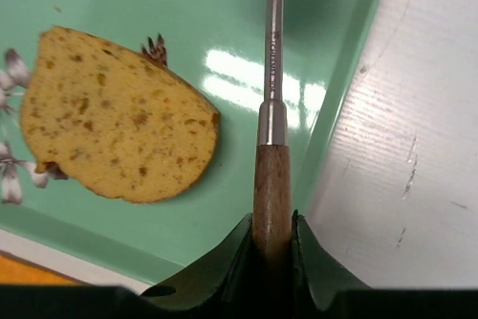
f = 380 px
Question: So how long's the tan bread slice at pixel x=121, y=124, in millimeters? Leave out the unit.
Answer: 110

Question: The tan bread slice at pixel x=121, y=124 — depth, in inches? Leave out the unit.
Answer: 8

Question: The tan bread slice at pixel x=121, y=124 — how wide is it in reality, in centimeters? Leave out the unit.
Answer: 8

